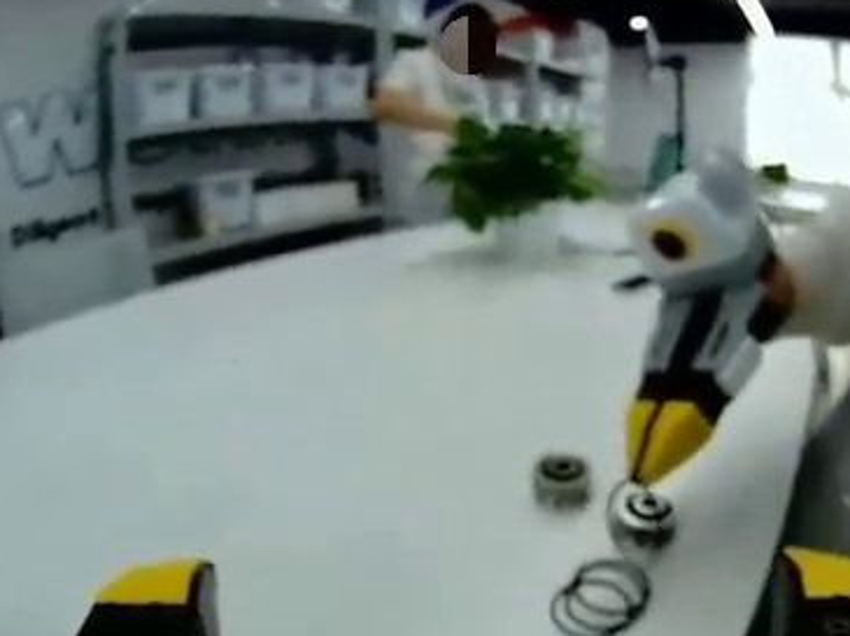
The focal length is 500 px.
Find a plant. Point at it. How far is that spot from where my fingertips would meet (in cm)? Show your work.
Where the fingertips would meet: pixel (501, 565), depth ≈ 11.6 cm
Plant: pixel (504, 171), depth ≈ 92.6 cm
Ahead = object depth - fingertip depth = 92.6 - 11.6 = 81.0 cm
Right of the fingertips ≈ 2.9 cm
Down from the fingertips ≈ -37.0 cm
Total distance = √(ahead² + right² + down²) = √(81.0² + 2.9² + (-37.0)²) = 89.1 cm
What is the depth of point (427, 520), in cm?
30.6
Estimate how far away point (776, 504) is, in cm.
29.5
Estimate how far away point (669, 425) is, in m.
0.244
